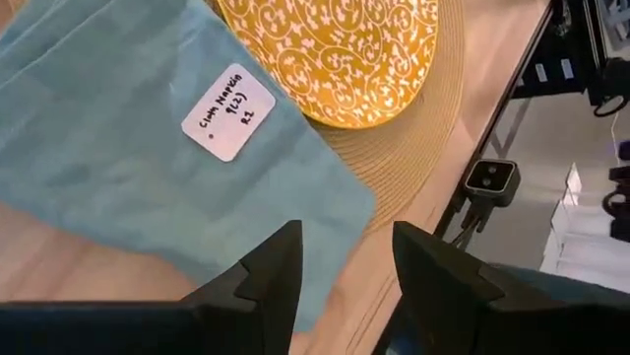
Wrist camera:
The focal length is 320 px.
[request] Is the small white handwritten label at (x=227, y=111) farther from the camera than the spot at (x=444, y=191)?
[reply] no
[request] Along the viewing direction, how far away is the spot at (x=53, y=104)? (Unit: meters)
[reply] The range from the camera to the spot at (x=53, y=104) is 0.150 m.
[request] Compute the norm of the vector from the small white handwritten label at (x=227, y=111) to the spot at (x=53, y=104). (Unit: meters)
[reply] The vector from the small white handwritten label at (x=227, y=111) to the spot at (x=53, y=104) has a length of 0.084 m.
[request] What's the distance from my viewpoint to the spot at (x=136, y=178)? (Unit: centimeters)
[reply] From where the picture was taken, the spot at (x=136, y=178) is about 17.3 cm away.
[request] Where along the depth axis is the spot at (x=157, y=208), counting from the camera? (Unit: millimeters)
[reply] Looking through the camera, the spot at (x=157, y=208) is about 181 mm away.
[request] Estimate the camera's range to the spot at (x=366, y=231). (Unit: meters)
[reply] The depth of the spot at (x=366, y=231) is 0.289 m.
